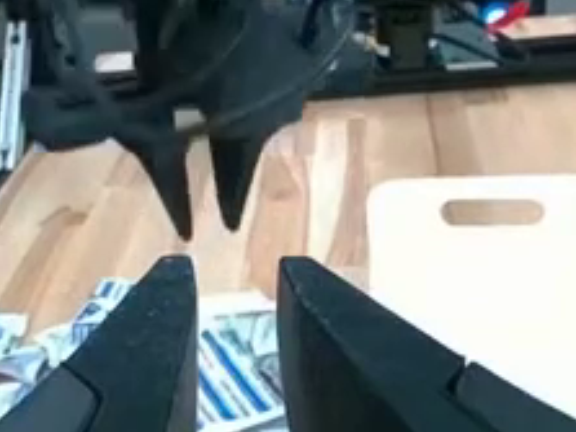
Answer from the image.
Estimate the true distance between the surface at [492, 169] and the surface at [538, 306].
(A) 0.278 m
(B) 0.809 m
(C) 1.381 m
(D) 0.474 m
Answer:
(A)
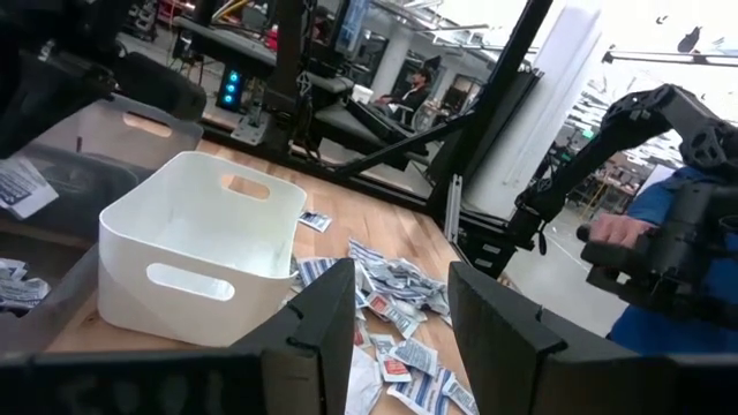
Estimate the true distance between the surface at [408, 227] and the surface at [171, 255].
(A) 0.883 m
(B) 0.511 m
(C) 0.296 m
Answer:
(B)
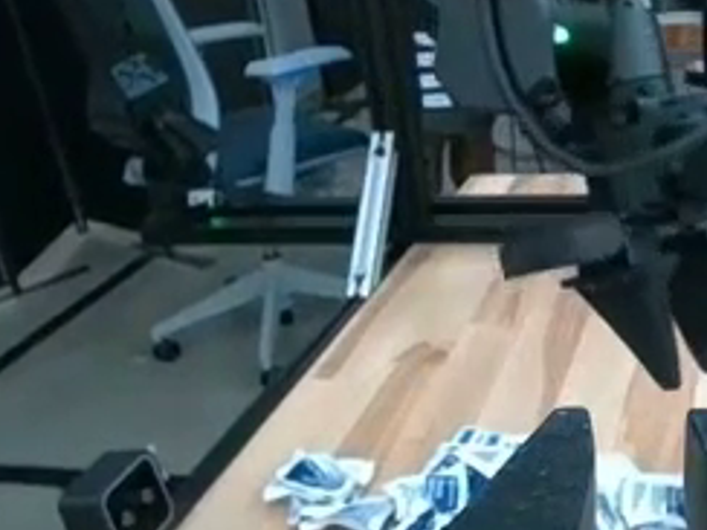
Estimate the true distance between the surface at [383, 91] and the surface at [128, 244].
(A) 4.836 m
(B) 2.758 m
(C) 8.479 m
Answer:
(B)
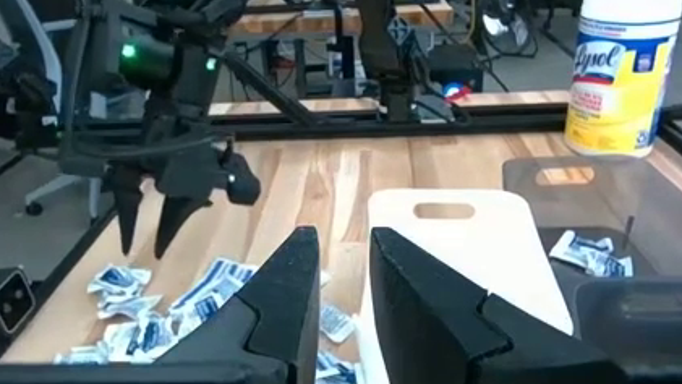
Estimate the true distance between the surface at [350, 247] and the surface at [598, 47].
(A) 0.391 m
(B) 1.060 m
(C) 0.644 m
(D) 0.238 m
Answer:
(A)
